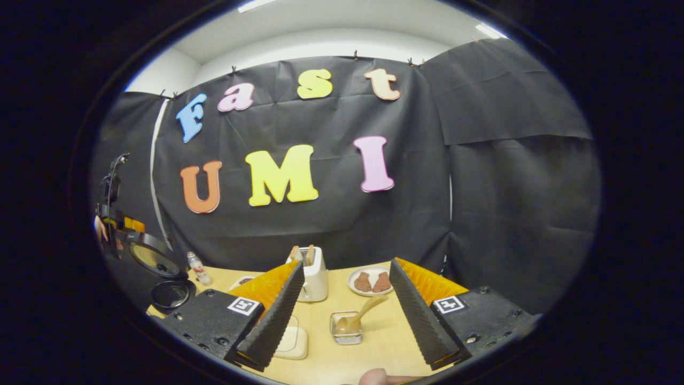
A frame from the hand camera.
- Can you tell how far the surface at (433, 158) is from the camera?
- The estimated depth of the surface at (433, 158) from the camera is 87.7 centimetres.
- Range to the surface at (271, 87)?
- The estimated depth of the surface at (271, 87) from the camera is 75.9 centimetres.
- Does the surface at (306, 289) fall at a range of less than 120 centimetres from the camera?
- yes
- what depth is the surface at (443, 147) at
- Looking through the camera, the surface at (443, 147) is about 88.2 centimetres away.
